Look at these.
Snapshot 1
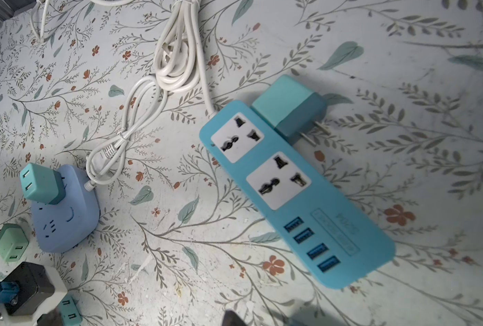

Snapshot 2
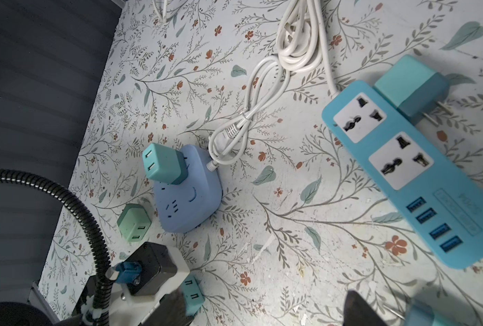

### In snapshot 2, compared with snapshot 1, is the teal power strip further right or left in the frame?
right

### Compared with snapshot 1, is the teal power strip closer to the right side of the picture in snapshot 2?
yes

